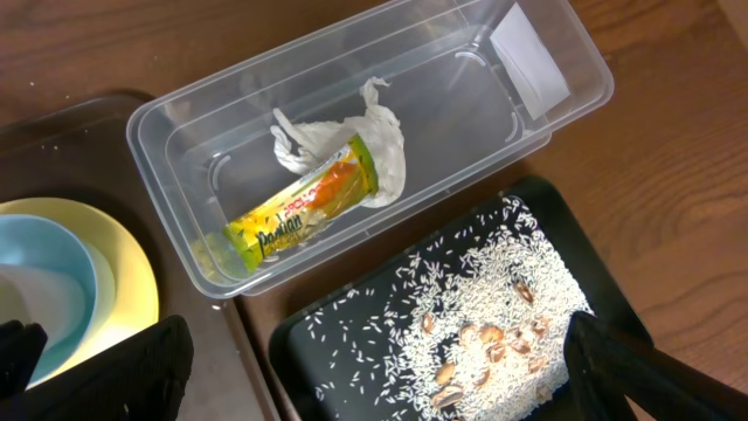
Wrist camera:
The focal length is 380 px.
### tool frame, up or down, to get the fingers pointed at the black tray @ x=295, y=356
Down.

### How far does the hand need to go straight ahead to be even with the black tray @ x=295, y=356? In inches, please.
6.5 in.

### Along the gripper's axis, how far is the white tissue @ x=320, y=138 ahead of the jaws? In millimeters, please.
242 mm.

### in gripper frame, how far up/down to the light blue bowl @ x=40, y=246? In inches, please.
2.5 in down.

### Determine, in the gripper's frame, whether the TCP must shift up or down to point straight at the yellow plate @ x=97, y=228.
Down.

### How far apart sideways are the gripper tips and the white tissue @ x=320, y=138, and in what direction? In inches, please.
1.7 in to the left.

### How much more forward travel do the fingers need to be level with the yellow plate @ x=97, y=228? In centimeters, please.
19.0 cm.

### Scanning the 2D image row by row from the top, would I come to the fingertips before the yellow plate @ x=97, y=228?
No.

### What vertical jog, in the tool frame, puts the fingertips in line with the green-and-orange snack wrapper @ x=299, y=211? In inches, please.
2.3 in down.

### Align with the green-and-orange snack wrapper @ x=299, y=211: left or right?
Left.

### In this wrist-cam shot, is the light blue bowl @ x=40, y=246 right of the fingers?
No.

